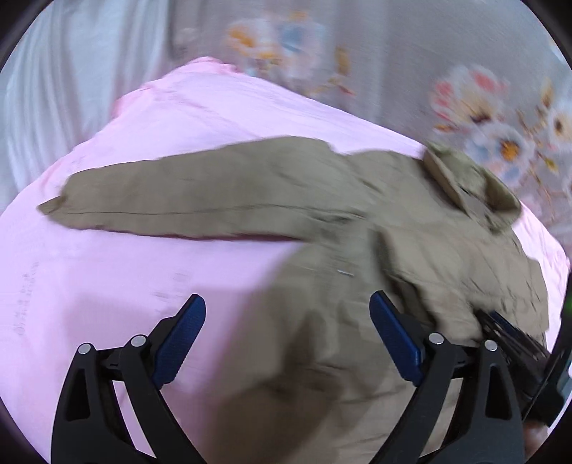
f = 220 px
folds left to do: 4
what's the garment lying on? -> a pink sheet, likely on a bed
Estimate how far from the lens the pink sheet at pixel [107, 278] is. (in centimeters) -> 15.0 cm
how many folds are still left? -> 4 folds
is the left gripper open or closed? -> The left gripper is open.
How much distance separates the camera from the jacket at pixel [375, 257] (centimeters)? -> 19.0 cm
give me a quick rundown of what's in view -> An olive-green garment with long sleeves is laid out on a pink sheet, with one sleeve stretched out to the left and the other folded over the body. Black gripper fingers come in from the bottom, with the right pair over the garment. There's floral fabric at the back and a pale grey curtain-like fabric at the top left.
